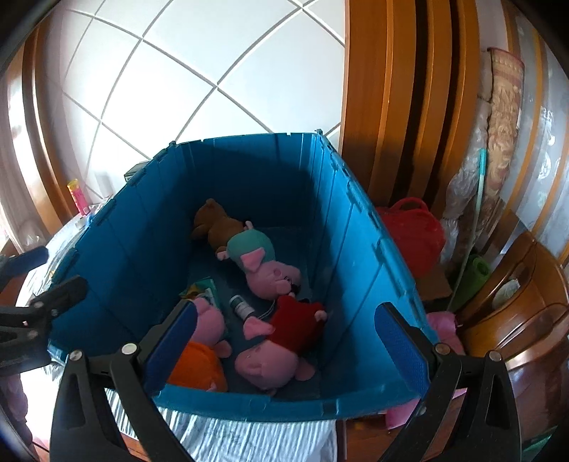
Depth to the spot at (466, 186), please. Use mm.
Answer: Approximately 631 millimeters.
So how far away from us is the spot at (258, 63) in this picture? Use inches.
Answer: 21.9 inches, roughly.
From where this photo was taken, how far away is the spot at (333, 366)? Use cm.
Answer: Depth: 29.6 centimeters.
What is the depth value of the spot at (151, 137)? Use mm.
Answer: Estimated at 714 millimeters.
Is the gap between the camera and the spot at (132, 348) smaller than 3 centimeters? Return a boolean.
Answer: False
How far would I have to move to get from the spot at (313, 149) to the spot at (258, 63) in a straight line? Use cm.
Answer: I get 40.3 centimeters.
